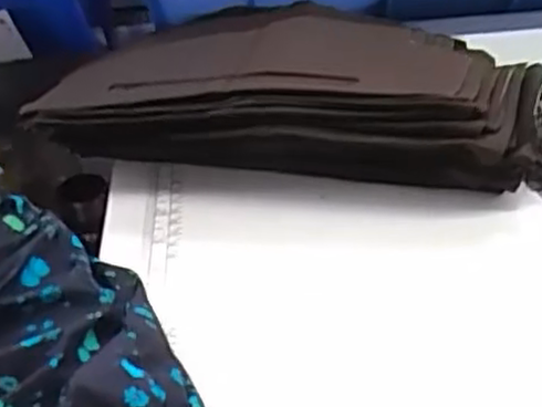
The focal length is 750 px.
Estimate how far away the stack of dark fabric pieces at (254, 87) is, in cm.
52.1
